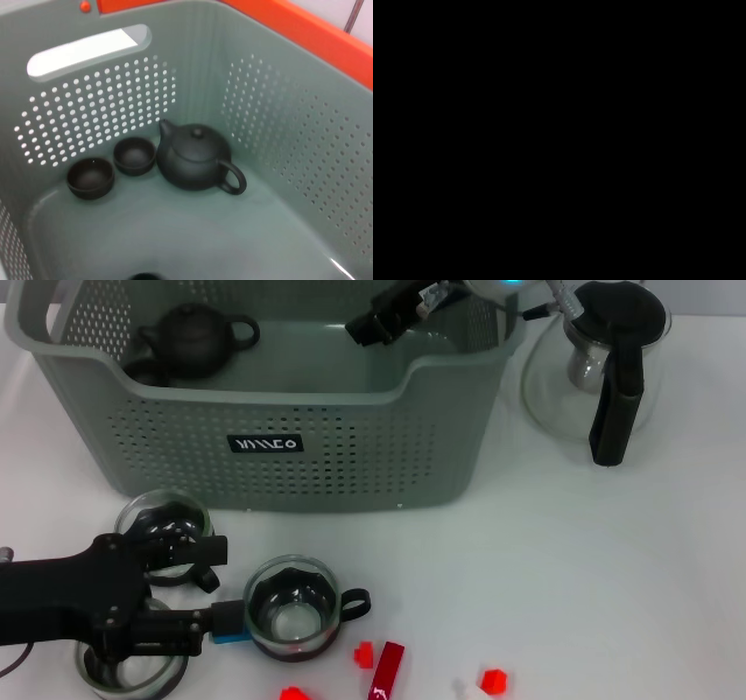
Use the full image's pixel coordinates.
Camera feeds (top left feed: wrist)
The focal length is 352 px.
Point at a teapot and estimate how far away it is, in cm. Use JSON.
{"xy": [195, 158], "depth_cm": 37.1}
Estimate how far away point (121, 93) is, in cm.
36.6
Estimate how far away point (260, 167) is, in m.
0.40
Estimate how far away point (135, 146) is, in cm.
41.0
